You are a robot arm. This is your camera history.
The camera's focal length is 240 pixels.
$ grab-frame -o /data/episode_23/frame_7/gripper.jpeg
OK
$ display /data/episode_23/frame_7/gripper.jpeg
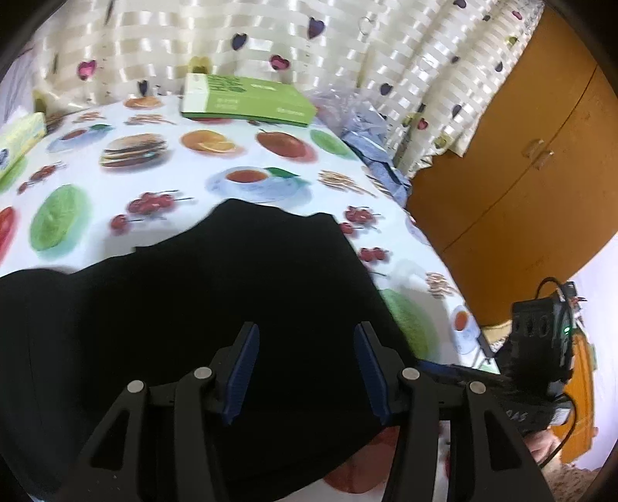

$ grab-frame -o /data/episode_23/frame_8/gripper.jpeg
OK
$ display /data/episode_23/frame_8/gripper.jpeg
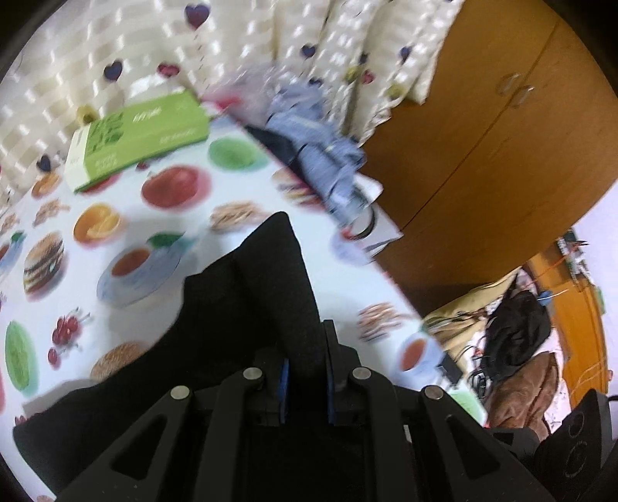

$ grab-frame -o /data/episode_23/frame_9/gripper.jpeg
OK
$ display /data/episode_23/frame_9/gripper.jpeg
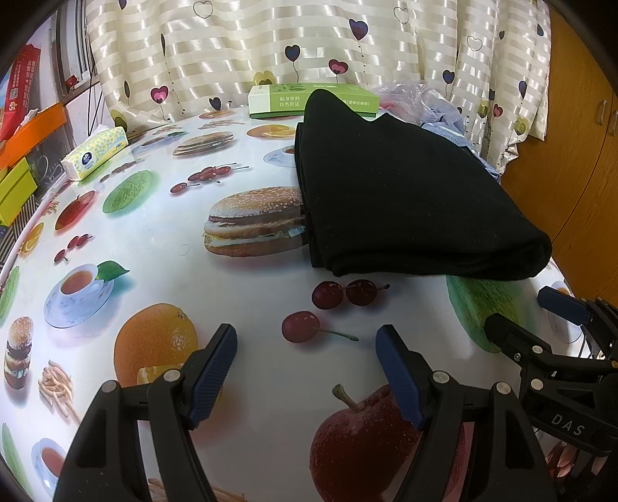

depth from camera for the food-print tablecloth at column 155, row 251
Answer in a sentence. The camera depth at the food-print tablecloth at column 155, row 251 is 15.8 cm.
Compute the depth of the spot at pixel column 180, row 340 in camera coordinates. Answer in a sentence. From where the picture was taken, the spot at pixel column 180, row 340 is about 11.5 cm away.
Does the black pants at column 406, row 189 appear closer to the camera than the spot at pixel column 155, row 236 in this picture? Yes.
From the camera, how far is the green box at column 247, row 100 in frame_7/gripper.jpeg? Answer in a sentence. The camera depth at the green box at column 247, row 100 in frame_7/gripper.jpeg is 30.6 cm.
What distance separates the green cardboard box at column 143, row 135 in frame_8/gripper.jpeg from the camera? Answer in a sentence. From the look of it, the green cardboard box at column 143, row 135 in frame_8/gripper.jpeg is 23.8 cm from the camera.
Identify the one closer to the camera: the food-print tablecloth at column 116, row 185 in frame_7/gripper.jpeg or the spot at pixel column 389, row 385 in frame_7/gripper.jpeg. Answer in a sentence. From the camera's viewpoint, the closer of the food-print tablecloth at column 116, row 185 in frame_7/gripper.jpeg and the spot at pixel column 389, row 385 in frame_7/gripper.jpeg is the spot at pixel column 389, row 385 in frame_7/gripper.jpeg.
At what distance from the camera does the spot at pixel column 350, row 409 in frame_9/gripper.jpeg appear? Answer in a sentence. The camera depth at the spot at pixel column 350, row 409 in frame_9/gripper.jpeg is 9.7 cm.
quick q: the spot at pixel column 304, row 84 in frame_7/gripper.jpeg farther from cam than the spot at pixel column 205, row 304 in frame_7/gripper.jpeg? Yes.
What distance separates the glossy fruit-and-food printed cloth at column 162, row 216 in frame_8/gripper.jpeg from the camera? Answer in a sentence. Looking through the camera, the glossy fruit-and-food printed cloth at column 162, row 216 in frame_8/gripper.jpeg is about 24.0 cm away.
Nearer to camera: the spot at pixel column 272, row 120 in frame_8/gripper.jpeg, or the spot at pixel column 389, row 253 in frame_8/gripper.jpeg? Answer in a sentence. Looking at the spot at pixel column 272, row 120 in frame_8/gripper.jpeg and the spot at pixel column 389, row 253 in frame_8/gripper.jpeg, the camera sits closer to the spot at pixel column 272, row 120 in frame_8/gripper.jpeg.
